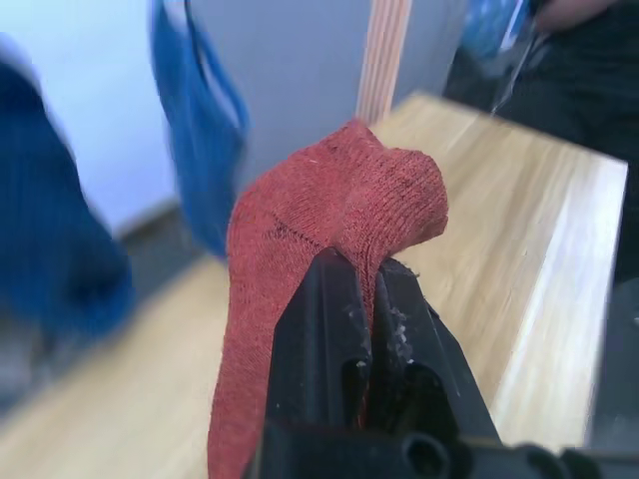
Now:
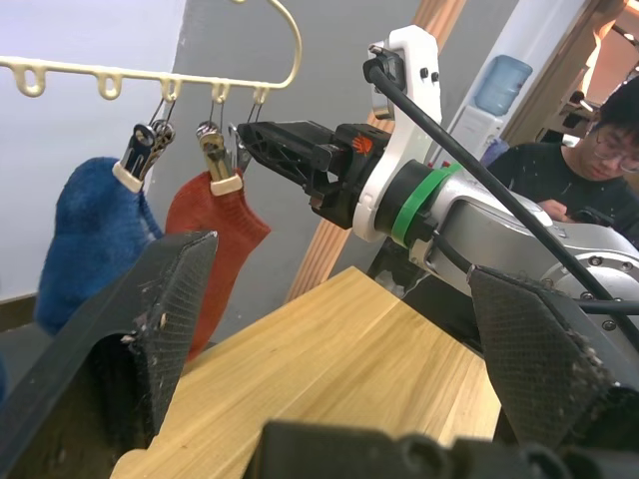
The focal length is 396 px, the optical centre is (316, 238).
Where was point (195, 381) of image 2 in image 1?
hidden
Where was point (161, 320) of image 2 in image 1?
on the gripper
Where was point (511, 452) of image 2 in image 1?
on the gripper
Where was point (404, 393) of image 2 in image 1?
[504, 199]
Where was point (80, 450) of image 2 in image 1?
on the gripper
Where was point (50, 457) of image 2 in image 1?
on the gripper
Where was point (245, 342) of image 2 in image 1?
hidden
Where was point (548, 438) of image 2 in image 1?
on the gripper
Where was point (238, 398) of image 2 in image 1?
hidden
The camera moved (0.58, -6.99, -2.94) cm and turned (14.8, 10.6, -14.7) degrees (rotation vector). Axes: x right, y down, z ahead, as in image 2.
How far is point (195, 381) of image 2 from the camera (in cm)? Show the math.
Same point in image 1: hidden, so can't triangulate
Depth ~ 38.9 cm
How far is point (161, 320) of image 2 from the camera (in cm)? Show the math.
Same point in image 1: it moves with the camera, so can't triangulate
Depth ~ 6.6 cm
